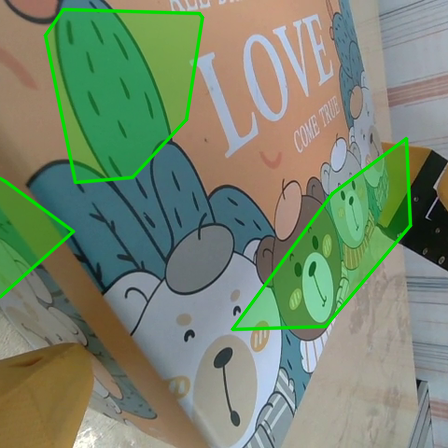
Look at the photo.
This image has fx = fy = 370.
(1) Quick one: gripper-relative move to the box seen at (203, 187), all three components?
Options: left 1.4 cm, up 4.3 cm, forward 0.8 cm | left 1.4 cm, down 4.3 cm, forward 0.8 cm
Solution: left 1.4 cm, up 4.3 cm, forward 0.8 cm
